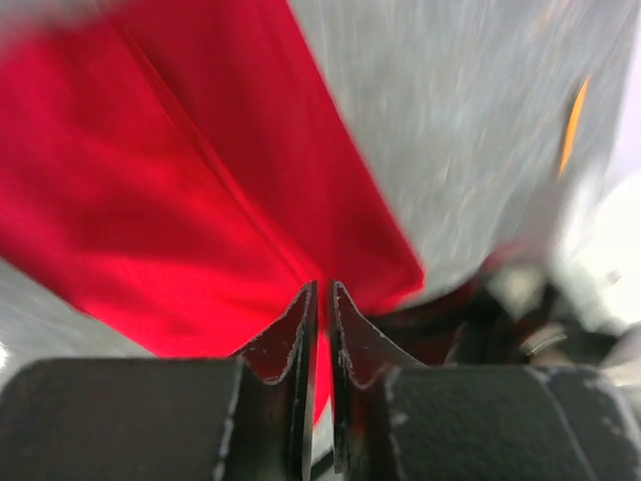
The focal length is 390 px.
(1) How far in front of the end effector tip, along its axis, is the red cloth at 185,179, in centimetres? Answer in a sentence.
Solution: The forward distance from the fingertips along the gripper's pointing direction to the red cloth at 185,179 is 5.3 cm.
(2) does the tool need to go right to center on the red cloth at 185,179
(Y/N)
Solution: N
